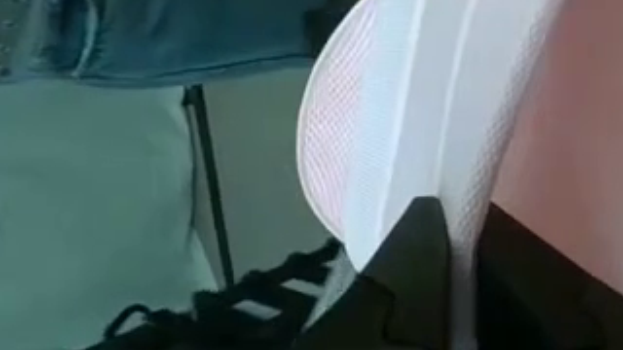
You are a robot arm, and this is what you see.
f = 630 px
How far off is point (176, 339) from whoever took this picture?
Roughly 50.2 centimeters
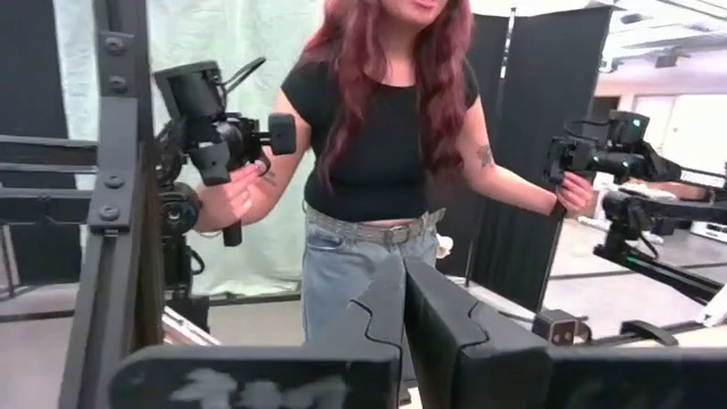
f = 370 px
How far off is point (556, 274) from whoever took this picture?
Roughly 287.3 centimeters
